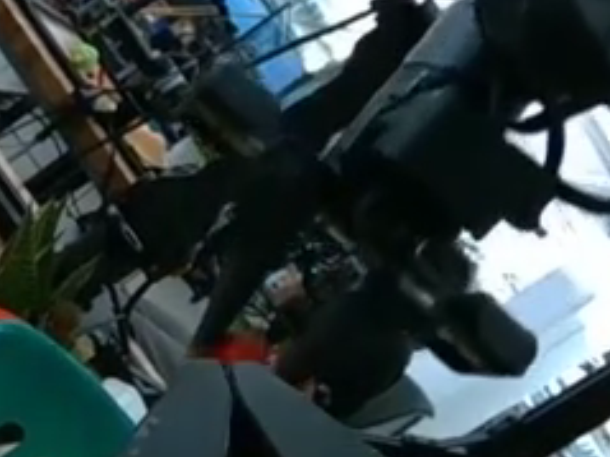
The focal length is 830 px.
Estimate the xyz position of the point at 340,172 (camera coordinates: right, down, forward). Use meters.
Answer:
(0.014, -0.025, 0.377)

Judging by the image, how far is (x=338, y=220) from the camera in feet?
1.207

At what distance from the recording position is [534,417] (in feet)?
2.577

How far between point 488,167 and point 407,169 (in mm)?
35

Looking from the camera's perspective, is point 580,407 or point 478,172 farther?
point 580,407

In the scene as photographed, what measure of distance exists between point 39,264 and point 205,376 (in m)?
0.352

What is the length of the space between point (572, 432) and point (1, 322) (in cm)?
58.0

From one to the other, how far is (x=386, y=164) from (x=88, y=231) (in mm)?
472

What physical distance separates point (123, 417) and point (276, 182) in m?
0.144

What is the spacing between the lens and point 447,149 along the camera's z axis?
0.369 meters

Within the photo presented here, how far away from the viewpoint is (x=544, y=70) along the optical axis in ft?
1.144

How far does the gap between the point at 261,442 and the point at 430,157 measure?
0.294 m

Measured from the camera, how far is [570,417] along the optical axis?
778 mm

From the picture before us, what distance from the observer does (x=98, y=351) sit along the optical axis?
0.751m

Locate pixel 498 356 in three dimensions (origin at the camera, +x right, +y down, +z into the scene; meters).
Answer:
(0.080, 0.054, 0.365)

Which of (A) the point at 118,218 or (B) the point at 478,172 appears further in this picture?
(A) the point at 118,218

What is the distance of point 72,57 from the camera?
1.897 meters

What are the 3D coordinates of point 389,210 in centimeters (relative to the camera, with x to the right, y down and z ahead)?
(3.5, -0.7, 37.3)

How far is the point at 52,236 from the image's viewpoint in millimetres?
436

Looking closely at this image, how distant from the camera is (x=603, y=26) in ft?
1.071
